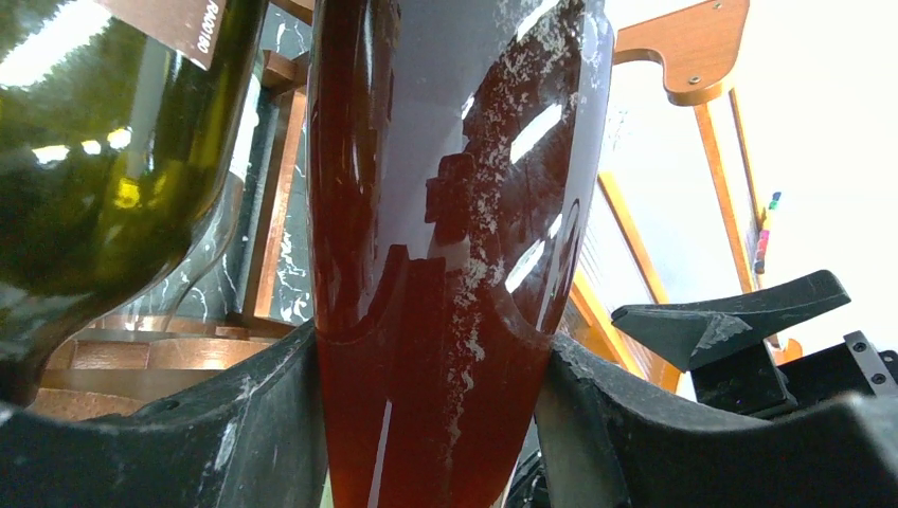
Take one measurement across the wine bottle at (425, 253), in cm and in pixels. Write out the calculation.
True size ≈ 5.7 cm
Opposite edges: (312, 253), (577, 253)
Apparent size = 577 - 312 = 265 px
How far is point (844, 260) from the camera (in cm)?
59.2
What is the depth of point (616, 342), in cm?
51.7
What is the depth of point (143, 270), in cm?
8.6
